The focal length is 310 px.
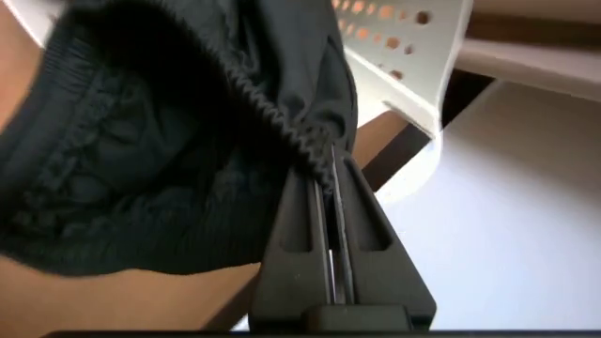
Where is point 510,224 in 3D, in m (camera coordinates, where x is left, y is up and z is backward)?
(-0.384, -0.101, -0.546)

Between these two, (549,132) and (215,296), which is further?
(215,296)

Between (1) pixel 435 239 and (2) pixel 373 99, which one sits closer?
(2) pixel 373 99

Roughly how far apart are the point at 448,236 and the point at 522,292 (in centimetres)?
14.8

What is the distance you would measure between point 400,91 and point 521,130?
42.8cm

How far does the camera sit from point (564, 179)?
0.53 m

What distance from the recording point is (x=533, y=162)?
0.58 m

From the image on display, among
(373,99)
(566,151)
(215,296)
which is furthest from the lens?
(215,296)

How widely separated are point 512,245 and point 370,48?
0.42m

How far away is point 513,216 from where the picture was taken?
551 millimetres

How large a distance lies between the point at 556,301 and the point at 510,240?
0.11m

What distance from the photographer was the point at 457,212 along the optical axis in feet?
2.02

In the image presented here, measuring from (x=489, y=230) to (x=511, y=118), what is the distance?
0.855 feet

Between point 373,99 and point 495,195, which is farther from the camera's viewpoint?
point 495,195

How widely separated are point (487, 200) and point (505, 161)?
0.302 feet

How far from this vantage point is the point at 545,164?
0.56m

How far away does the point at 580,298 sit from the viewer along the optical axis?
446 mm

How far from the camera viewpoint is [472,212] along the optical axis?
1.958 ft

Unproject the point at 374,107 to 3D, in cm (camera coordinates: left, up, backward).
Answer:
(-9.4, 7.7, -37.7)

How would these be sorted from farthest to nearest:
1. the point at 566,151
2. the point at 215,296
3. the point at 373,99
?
the point at 215,296
the point at 566,151
the point at 373,99

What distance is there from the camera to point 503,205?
569 millimetres

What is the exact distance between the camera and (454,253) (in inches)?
22.79

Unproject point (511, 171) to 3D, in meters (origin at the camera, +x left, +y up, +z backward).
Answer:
(-0.419, -0.004, -0.594)
